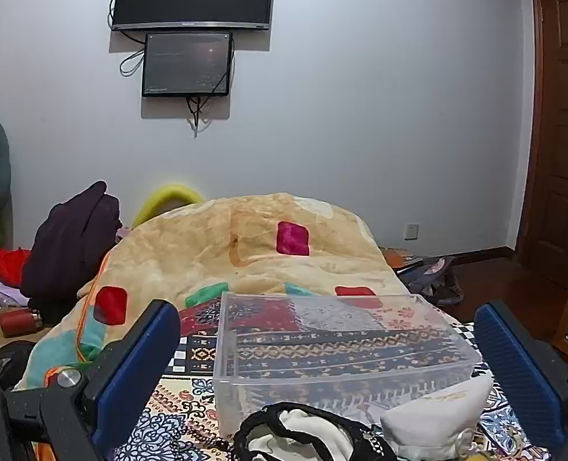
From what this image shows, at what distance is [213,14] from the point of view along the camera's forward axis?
131.8 centimetres

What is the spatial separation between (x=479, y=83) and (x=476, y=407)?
2.084m

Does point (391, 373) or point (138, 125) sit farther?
point (138, 125)

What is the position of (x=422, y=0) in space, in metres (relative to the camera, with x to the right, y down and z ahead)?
(0.731, -1.260, 1.532)

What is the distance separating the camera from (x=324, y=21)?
4.894ft

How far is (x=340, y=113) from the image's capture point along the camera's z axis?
1658 mm

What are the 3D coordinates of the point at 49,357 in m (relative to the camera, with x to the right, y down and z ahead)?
(-0.444, 0.243, 0.528)

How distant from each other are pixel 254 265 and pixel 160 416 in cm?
50.8

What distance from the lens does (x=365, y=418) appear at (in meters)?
0.304

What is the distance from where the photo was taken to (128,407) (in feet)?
0.260

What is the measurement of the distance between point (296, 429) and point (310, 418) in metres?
0.017

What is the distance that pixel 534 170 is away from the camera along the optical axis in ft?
6.143

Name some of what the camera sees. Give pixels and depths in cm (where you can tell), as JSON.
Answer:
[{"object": "empty clear bin", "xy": [339, 349]}, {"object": "patterned bedspread", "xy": [190, 441], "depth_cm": 27.8}]

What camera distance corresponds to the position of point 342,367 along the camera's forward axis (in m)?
0.404

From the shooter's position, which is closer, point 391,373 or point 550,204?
point 391,373

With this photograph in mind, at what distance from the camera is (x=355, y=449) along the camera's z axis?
0.713 ft

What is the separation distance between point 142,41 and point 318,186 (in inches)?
43.95

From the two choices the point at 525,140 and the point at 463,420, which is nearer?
the point at 463,420
